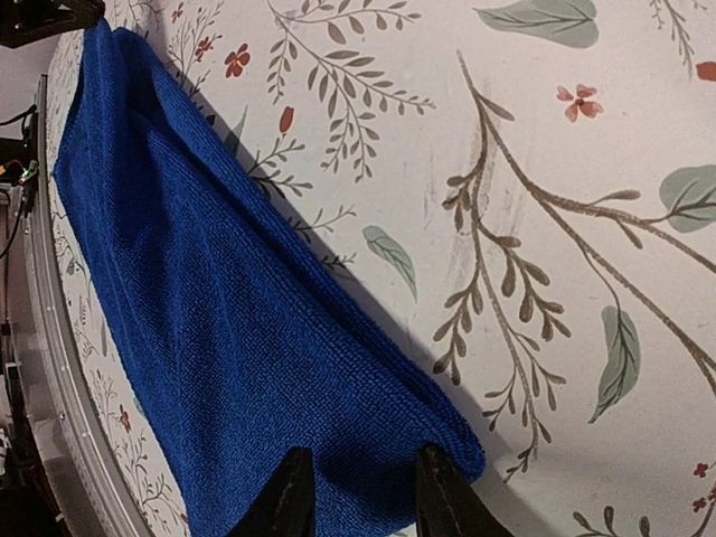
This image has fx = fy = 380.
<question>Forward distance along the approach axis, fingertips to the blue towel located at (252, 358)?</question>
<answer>33 millimetres.</answer>
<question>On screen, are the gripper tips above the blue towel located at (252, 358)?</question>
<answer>No.</answer>
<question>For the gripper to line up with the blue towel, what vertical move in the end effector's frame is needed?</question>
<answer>Up 9 millimetres.</answer>
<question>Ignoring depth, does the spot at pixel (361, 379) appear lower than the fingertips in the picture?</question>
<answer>No.</answer>
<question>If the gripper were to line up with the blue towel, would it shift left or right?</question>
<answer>Left.</answer>
